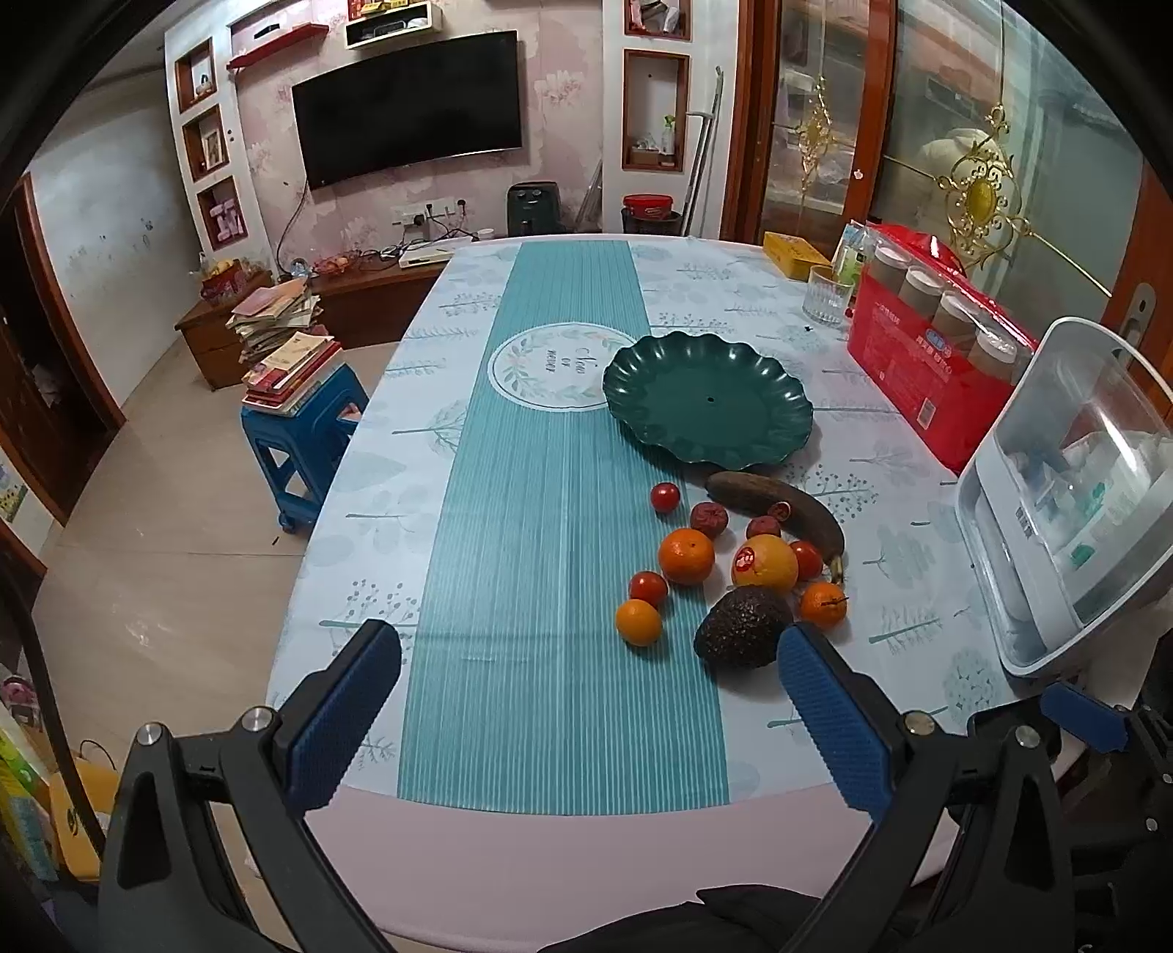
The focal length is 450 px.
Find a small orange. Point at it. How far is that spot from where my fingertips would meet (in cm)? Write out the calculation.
Where the fingertips would meet: pixel (583, 615), depth ≈ 13.1 cm
Small orange: pixel (686, 557), depth ≈ 33.7 cm
Forward = object depth − fingertip depth = 33.7 − 13.1 = 20.6 cm
Right of the fingertips ≈ 7.8 cm
Down from the fingertips ≈ 1.1 cm
Total distance = √(forward² + right² + down²) = √(20.6² + 7.8² + 1.1²) = 22.1 cm
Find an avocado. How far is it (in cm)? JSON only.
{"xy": [739, 633], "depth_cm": 28.0}
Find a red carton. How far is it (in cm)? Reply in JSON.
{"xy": [943, 395], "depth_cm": 41.3}
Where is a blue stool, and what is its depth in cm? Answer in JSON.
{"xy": [311, 438], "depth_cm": 99.7}
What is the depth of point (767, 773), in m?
0.26
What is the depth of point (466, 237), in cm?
184.5
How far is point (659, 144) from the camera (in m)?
1.57
